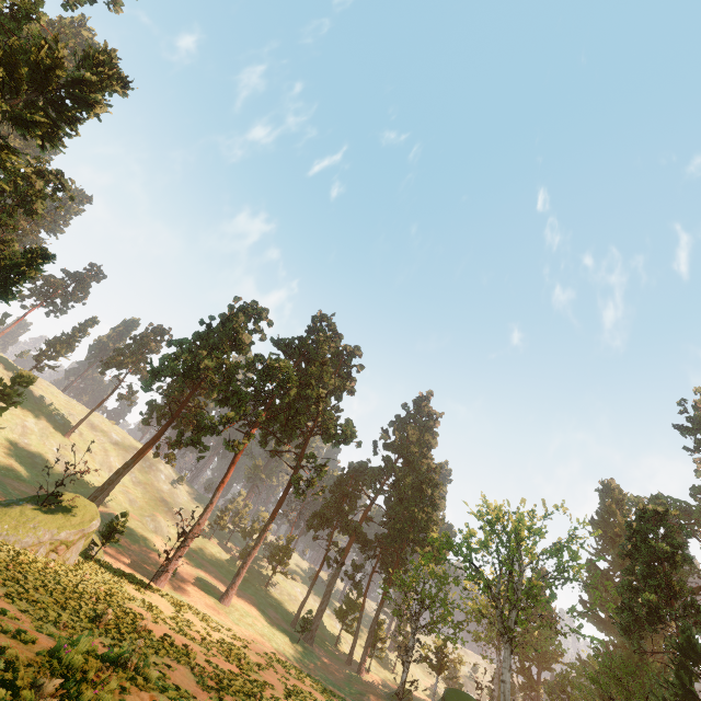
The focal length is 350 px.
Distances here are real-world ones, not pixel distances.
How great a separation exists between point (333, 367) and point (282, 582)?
1666 inches

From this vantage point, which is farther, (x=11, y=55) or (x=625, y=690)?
(x=625, y=690)

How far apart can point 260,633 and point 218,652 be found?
61.1 feet

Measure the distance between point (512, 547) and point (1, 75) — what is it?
188 ft

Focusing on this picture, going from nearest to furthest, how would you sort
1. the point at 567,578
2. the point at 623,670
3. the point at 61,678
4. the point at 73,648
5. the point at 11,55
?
the point at 61,678 < the point at 73,648 < the point at 11,55 < the point at 623,670 < the point at 567,578

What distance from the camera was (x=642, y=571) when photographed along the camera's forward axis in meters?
32.4

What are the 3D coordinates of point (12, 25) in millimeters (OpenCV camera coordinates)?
(-28515, -27406, 29578)

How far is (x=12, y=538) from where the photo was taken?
1952 cm

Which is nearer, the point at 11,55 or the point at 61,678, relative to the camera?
the point at 61,678

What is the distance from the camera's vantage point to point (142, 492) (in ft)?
204

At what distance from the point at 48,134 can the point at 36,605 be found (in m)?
36.1

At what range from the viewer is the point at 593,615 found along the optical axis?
175ft

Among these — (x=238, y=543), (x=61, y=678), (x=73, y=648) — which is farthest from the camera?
(x=238, y=543)

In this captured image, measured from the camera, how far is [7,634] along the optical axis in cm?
723

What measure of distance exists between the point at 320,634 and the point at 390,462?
89.5 ft

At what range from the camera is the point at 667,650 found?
31.0m

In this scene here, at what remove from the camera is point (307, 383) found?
46125 mm

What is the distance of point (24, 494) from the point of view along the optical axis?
34.7 meters

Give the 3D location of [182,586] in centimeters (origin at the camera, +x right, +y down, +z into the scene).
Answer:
(-1721, 2416, 3588)

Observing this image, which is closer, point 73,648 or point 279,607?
point 73,648

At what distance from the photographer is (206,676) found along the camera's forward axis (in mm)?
17016

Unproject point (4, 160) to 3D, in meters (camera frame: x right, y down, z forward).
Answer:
(-28.02, -15.41, 28.42)

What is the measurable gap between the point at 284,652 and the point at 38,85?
56779 mm
